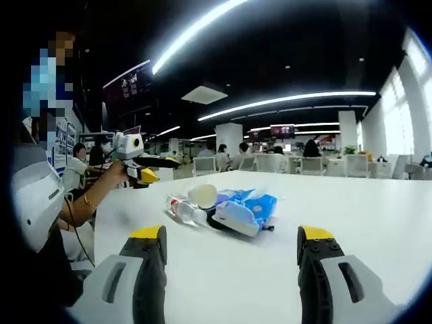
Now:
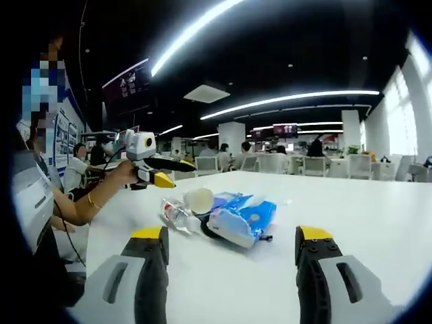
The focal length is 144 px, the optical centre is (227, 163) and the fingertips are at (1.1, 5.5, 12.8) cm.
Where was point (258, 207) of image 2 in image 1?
[260, 199]
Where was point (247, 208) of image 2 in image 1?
[250, 200]
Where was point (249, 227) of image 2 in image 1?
[253, 216]
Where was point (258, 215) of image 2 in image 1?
[260, 206]
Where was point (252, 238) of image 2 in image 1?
[256, 227]
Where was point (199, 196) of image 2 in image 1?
[203, 191]
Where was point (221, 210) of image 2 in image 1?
[227, 203]
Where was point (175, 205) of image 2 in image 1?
[181, 200]
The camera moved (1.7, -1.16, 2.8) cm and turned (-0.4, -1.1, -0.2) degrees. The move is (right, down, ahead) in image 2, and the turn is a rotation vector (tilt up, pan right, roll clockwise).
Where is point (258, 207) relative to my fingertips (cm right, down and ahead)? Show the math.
In image 1: (260, 199)
Lens distortion: small
Corrected for the turn = (260, 199) rotated by (0.4, 1.1, 0.2) degrees = (263, 198)
Disparity in y = 198 - 207 = -9 px, too small to triangulate
Depth ≈ 29.3 cm
Right of the camera ≈ 6.6 cm
Down from the camera ≈ 9.4 cm
Offset = (right, down, depth) - fingertips = (6.6, 9.4, 29.3) - (1.1, 5.5, 12.8) = (5.5, 3.9, 16.5) cm
Is that point where the fingertips would close? no
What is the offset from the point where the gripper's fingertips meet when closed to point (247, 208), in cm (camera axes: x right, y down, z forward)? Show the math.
In image 1: (250, 200)
Lens distortion: small
Corrected for the turn = (250, 200) rotated by (0.4, 1.1, 0.2) degrees = (253, 199)
Disparity in y = 199 - 208 = -9 px, too small to triangulate
Depth ≈ 28.0 cm
Right of the camera ≈ 4.1 cm
Down from the camera ≈ 9.0 cm
Offset = (right, down, depth) - fingertips = (4.1, 9.0, 28.0) - (1.1, 5.5, 12.8) = (3.0, 3.5, 15.2) cm
Is that point where the fingertips would close? no
